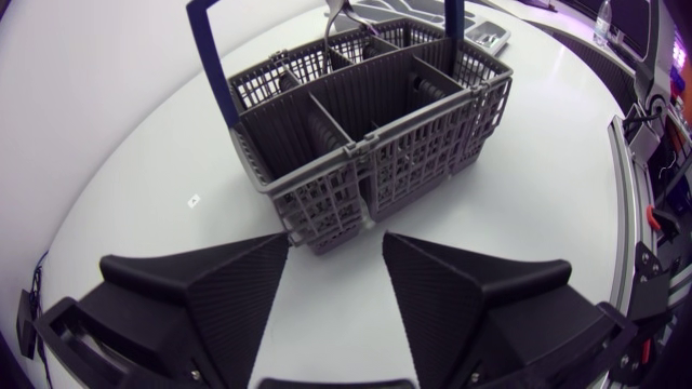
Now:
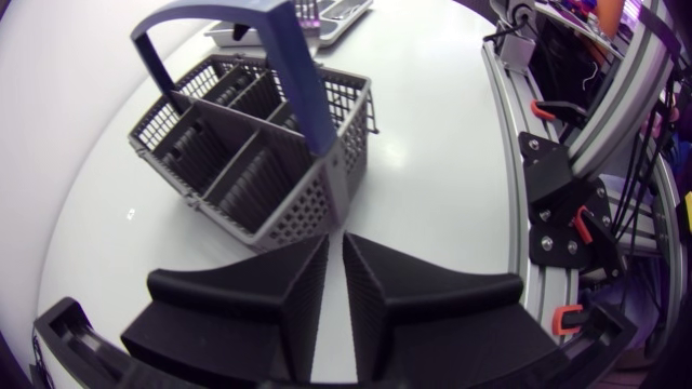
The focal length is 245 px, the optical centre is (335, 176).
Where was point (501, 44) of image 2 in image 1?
[632, 131]
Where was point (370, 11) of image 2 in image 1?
[507, 45]
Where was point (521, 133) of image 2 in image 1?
[639, 243]
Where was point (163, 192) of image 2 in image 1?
[245, 192]
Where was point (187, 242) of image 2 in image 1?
hidden
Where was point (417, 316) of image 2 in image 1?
on the gripper
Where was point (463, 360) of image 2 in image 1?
on the gripper
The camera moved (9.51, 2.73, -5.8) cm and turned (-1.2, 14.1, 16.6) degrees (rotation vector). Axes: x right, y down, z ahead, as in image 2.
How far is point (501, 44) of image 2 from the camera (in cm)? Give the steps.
Match in image 1: (632, 131)
Lens distortion: too large to triangulate
Estimated depth ≈ 30.5 cm
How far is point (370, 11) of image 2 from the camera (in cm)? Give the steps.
Match in image 1: (507, 45)
Lens distortion: too large to triangulate
Estimated depth ≈ 53.6 cm
